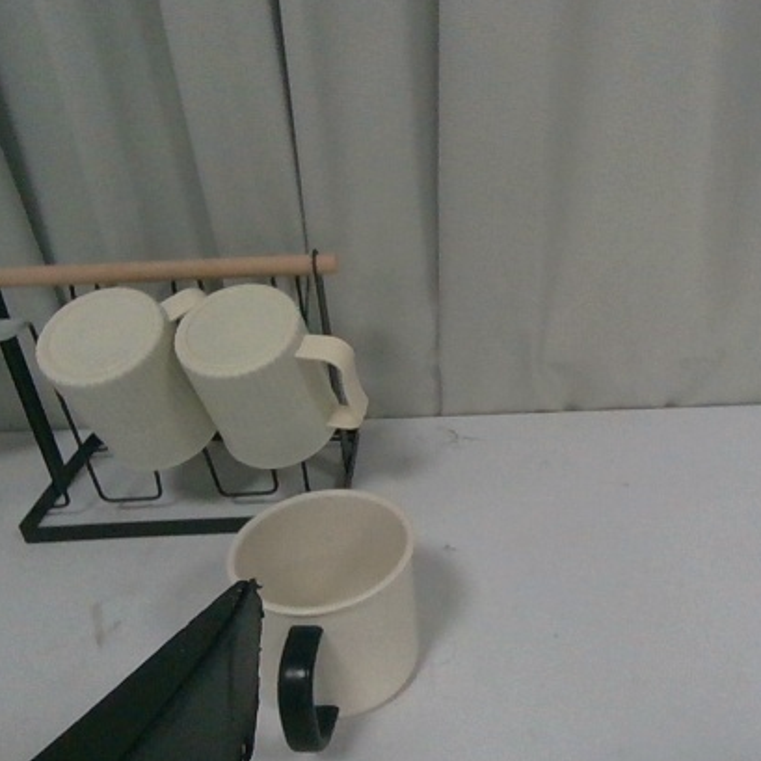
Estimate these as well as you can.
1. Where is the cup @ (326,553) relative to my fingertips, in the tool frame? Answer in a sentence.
Move 3.8 in left, 8.7 in down and 10.4 in forward.
